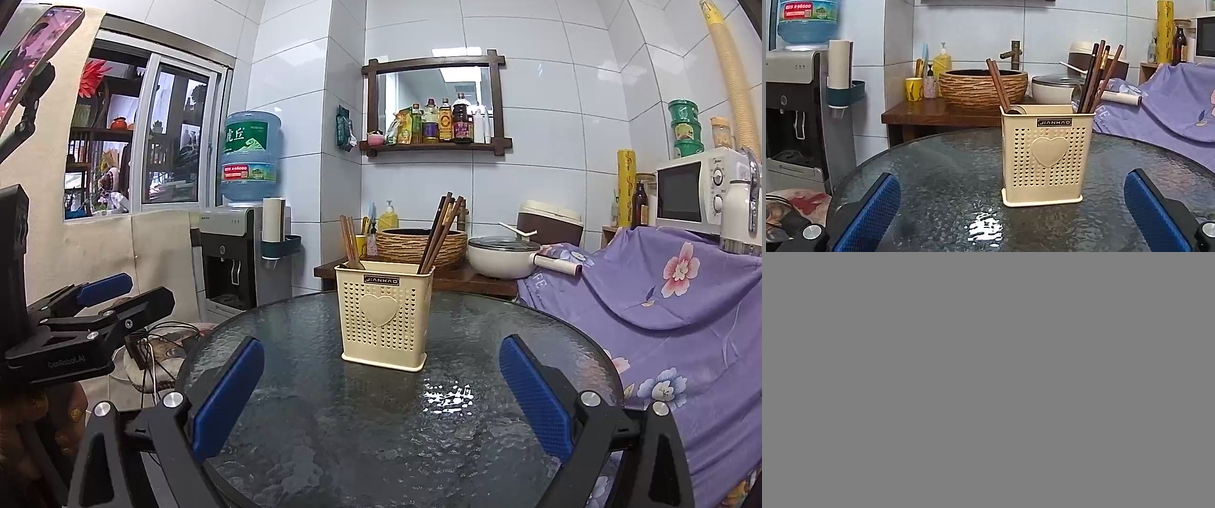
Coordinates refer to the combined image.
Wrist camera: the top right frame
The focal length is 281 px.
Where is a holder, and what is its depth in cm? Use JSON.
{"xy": [1046, 154], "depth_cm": 41.7}
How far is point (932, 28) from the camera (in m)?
1.42
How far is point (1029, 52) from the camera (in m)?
1.47
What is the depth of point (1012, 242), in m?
0.33
